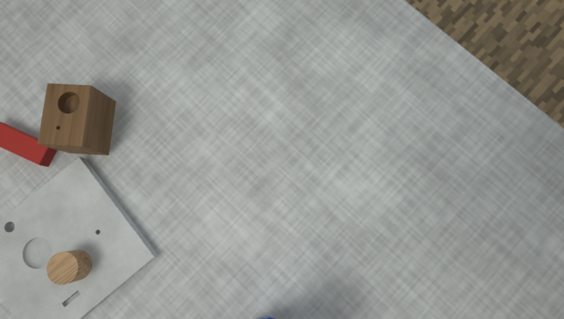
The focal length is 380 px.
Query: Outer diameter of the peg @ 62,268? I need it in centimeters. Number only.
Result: 3.3
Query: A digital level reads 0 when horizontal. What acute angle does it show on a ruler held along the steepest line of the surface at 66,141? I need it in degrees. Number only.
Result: 0
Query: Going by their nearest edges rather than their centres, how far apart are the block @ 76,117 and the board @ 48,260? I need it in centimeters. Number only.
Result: 0.5
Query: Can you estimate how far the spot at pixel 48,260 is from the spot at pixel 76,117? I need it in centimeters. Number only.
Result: 16.5
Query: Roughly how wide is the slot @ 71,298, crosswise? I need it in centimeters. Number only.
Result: 0.5
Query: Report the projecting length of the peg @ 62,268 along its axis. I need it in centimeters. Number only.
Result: 2.7
